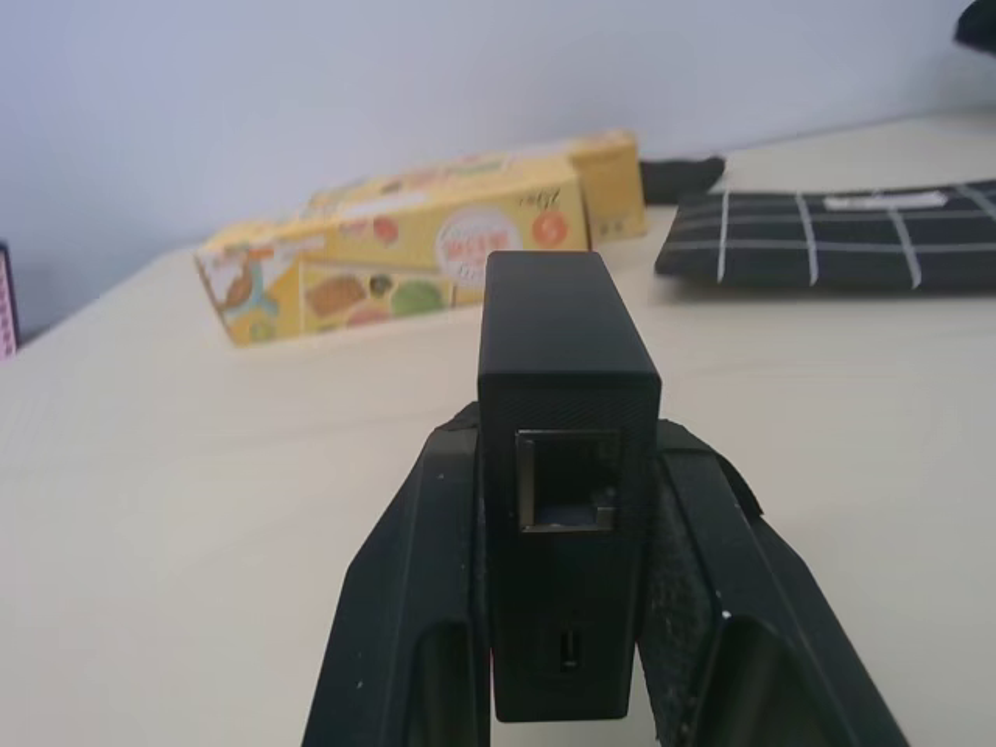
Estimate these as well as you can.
Along whichever side is longest, how long is the small black box at 568,382? Reply in plain English.
Answer:
73 millimeters.
I'm about to grab the small black box at 568,382. How wide is it? Reply in plain English.
Answer:
Around 20 millimeters across.
depth from camera for the small black box at 568,382
Reply in plain English.
Answer:
The camera is 68 millimeters from the small black box at 568,382.
